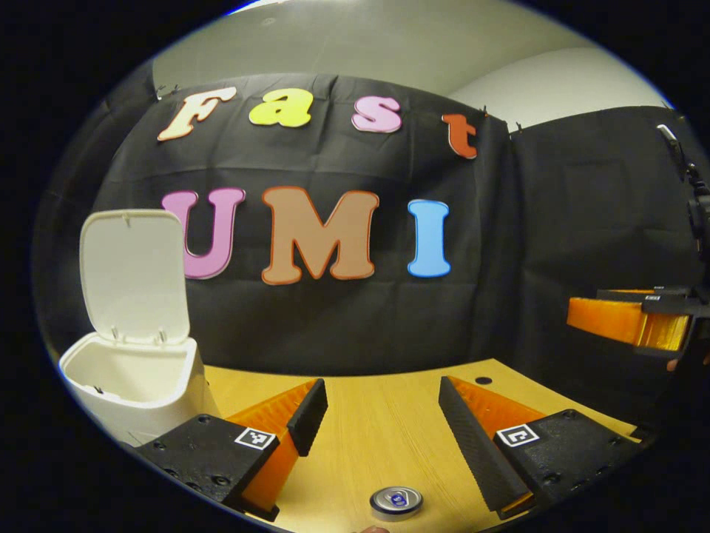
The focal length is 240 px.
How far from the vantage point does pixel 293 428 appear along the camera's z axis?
3.23 inches

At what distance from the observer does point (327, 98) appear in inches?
25.95

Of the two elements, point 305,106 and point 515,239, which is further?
point 515,239

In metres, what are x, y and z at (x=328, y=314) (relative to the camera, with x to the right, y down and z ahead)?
(-0.083, 0.168, 0.702)

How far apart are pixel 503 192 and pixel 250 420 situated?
1.007m

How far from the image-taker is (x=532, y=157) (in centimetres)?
67.3

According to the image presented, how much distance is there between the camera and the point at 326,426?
14.88 inches

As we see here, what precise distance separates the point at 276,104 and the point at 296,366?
1.045 m

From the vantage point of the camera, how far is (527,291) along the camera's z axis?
70.8 cm

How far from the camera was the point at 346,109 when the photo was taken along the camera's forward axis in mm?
671

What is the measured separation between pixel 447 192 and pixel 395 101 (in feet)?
1.562

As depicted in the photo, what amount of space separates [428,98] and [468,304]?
975 millimetres

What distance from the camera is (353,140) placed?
27.00 inches

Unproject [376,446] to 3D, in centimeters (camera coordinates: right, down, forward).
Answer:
(2.7, 38.5, 31.9)

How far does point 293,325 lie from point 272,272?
7.50 inches

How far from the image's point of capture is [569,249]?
54.7 cm

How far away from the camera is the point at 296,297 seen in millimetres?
684

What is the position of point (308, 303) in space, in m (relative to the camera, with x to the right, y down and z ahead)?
(-0.141, 0.124, 0.691)

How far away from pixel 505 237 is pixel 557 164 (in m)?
0.429
